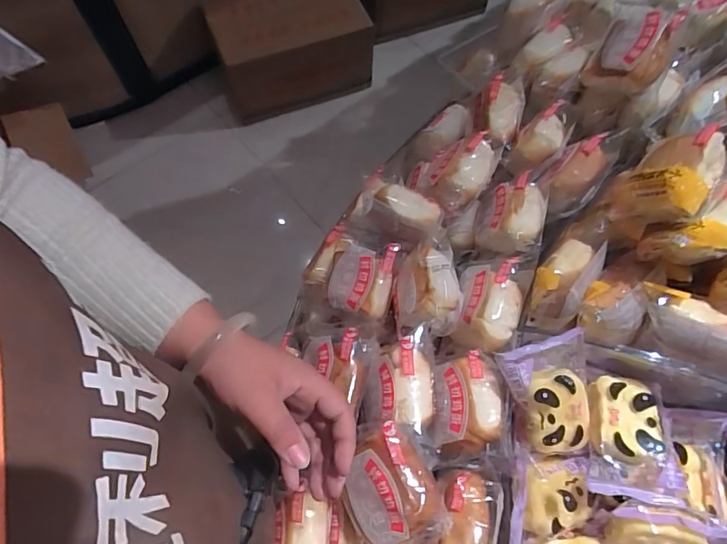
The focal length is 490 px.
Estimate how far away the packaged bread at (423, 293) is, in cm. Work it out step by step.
Edge pixels: (433, 239), (433, 334)
Actual size ≈ 10.8 cm
Size in pixels = 334 − 239 = 95 px
Distance from the camera = focal length × actual size ÷ size in pixels = 490 × 10.8 ÷ 95 = 55.7 cm
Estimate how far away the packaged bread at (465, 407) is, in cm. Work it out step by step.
Edge pixels: (470, 351), (467, 461)
Actual size ≈ 11.1 cm
Size in pixels = √((470 − 467)² + (461 − 351)²) = 110 px
Distance from the camera = focal length × actual size ÷ size in pixels = 490 × 11.1 ÷ 110 = 49.4 cm
